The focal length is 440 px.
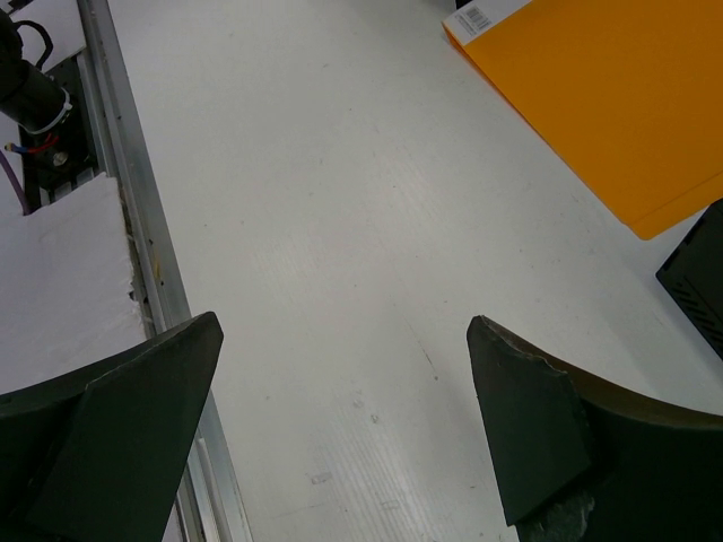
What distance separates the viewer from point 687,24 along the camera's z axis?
320 mm

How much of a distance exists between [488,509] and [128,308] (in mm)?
325

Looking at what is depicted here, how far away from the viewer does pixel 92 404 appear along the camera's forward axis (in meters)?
0.080

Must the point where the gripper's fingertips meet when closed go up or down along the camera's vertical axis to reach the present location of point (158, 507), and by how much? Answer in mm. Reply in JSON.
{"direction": "down", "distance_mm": 40}

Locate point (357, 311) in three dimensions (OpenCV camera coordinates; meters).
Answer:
(-0.003, 0.024, 0.322)

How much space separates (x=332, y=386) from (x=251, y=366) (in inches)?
2.67

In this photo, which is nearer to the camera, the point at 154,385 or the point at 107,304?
the point at 154,385

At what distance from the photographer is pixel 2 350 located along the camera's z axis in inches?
16.43

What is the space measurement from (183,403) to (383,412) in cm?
18.8

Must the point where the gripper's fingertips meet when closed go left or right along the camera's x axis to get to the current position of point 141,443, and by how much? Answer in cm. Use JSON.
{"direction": "left", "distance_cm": 4.3}

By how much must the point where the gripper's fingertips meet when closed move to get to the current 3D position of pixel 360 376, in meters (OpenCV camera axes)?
(0.006, 0.051, 0.154)

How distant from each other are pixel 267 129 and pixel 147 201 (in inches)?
5.54

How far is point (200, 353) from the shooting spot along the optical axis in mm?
134

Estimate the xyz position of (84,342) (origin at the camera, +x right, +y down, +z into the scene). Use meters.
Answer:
(-0.245, 0.058, 0.387)

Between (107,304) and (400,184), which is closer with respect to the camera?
(400,184)

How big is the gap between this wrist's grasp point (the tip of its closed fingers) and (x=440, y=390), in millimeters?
157

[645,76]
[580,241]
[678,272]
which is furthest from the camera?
[645,76]

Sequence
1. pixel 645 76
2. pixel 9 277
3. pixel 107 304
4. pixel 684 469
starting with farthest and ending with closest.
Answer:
pixel 9 277 → pixel 107 304 → pixel 645 76 → pixel 684 469

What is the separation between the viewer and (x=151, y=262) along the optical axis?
40.4 cm

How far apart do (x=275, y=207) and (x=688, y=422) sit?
34.9 centimetres

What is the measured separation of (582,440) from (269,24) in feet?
1.712

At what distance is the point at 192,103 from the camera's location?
1.530 feet

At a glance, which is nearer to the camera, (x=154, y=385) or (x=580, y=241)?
(x=154, y=385)

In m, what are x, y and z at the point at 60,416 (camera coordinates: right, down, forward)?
(-0.050, 0.023, 0.072)

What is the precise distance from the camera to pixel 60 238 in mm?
449

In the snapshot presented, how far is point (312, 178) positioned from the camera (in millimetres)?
379

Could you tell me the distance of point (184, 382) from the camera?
0.399ft
